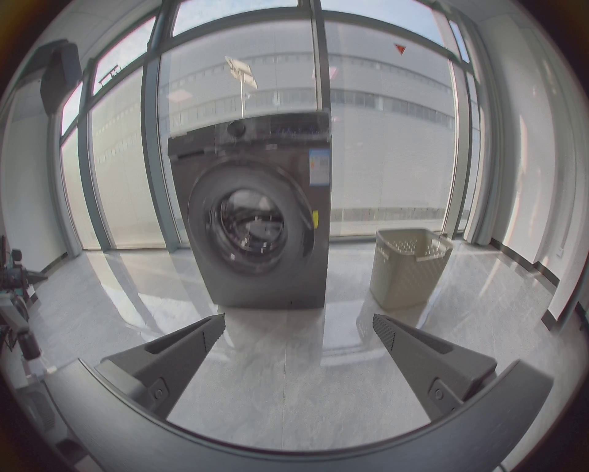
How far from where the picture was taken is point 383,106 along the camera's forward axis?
3.043 ft

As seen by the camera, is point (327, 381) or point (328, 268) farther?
point (328, 268)

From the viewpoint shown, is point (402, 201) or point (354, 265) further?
point (402, 201)

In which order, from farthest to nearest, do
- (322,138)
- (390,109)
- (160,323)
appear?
(390,109), (160,323), (322,138)

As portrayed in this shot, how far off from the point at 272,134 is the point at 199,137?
0.251 m

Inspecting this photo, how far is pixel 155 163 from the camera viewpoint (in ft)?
3.431

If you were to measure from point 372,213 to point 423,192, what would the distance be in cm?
59.1

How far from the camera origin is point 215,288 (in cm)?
71.1

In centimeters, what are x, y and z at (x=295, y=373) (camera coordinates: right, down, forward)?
(0.1, 51.5, 48.4)

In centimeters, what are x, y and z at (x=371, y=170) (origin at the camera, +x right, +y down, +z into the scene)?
(62.4, -53.4, 117.7)

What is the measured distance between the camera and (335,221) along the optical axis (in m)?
1.379

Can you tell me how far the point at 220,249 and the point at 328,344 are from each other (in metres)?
0.603

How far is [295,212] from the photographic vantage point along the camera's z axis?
0.551 meters

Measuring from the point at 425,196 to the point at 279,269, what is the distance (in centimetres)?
157.0

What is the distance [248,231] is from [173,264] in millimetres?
1071

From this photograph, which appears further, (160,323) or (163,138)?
(163,138)

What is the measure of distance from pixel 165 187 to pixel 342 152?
1.591 meters

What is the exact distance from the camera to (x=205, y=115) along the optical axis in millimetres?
978

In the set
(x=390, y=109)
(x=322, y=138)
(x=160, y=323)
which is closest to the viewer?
(x=322, y=138)

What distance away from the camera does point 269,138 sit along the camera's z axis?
0.440 metres

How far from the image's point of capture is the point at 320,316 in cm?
72.9

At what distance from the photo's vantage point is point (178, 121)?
97.8 cm

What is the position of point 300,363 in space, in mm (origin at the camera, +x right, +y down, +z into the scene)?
(20, 498, 518)
